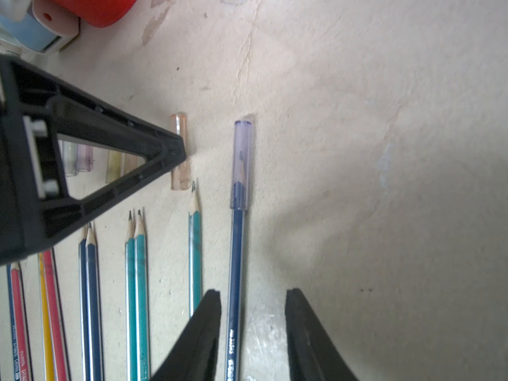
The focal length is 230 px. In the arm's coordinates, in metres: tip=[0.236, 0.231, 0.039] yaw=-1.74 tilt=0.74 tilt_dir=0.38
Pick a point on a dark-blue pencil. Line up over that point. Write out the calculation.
Dark-blue pencil: at (237, 256)
Spot straight below the gripper: (277, 287)
Error right in the picture ≈ -0.023 m
Error up in the picture ≈ 0.013 m
Picture right, in the arm's axes = (cos(yaw), sin(yaw)) = (cos(-1.74), sin(-1.74)) = (-0.168, -0.986)
Picture up, in the arm's axes = (-sin(yaw), cos(yaw)) = (0.986, -0.168)
Move = error right × picture right + error up × picture up = -0.023 × (-0.168, -0.986) + 0.013 × (0.986, -0.168) = (0.017, 0.020) m
Goal = tip + move = (0.236, 0.231) + (0.017, 0.020) = (0.253, 0.251) m
Distance to move = √(0.017² + 0.020²) = 0.026 m
Lined up to begin with (within 0.02 m)? 0.026 ≥ 0.02, so no
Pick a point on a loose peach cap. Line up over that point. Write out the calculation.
Loose peach cap: at (180, 177)
Spot straight below the gripper: (277, 287)
Error right in the picture ≈ -0.067 m
Error up in the picture ≈ 0.059 m
Picture right, in the arm's axes = (cos(yaw), sin(yaw)) = (cos(-1.74), sin(-1.74)) = (-0.168, -0.986)
Picture up, in the arm's axes = (-sin(yaw), cos(yaw)) = (0.986, -0.168)
Move = error right × picture right + error up × picture up = -0.067 × (-0.168, -0.986) + 0.059 × (0.986, -0.168) = (0.069, 0.056) m
Goal = tip + move = (0.236, 0.231) + (0.069, 0.056) = (0.305, 0.287) m
Distance to move = √(0.069² + 0.056²) = 0.089 m
Lined up to begin with (within 0.02 m)? 0.089 ≥ 0.02, so no
